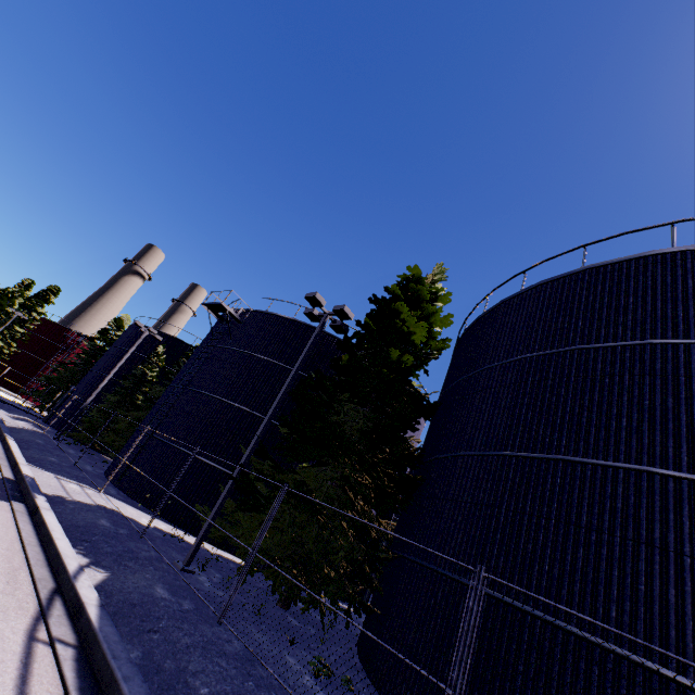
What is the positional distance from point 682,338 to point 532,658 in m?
7.29

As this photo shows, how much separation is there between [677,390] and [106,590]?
40.6 ft

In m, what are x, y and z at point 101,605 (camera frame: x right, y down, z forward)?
(-3.98, 4.18, 5.63)

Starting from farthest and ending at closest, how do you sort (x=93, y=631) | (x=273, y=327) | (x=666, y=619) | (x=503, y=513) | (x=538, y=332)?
1. (x=273, y=327)
2. (x=538, y=332)
3. (x=503, y=513)
4. (x=666, y=619)
5. (x=93, y=631)

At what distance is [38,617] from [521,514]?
29.0 feet

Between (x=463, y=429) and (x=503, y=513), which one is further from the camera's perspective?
(x=463, y=429)

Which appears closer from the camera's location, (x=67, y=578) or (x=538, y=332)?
(x=67, y=578)

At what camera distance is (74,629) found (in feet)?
16.8

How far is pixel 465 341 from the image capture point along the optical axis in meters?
14.8

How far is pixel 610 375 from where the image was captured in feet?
27.0

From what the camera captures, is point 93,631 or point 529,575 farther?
point 529,575

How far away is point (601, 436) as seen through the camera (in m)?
7.58

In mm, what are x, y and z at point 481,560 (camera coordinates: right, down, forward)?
(3023, 4809, 7832)

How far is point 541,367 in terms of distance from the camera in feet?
31.8

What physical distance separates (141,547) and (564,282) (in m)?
15.2

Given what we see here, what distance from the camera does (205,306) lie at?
888 inches

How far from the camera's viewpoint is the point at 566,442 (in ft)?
26.1

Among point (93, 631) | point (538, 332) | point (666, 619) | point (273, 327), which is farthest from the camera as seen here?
point (273, 327)

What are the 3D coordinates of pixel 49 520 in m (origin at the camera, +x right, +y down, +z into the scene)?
(-6.99, 4.06, 8.15)

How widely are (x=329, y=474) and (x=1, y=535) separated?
8.67 m

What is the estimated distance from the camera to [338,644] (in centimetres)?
1050

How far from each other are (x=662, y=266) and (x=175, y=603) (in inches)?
564

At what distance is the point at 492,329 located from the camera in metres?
12.7
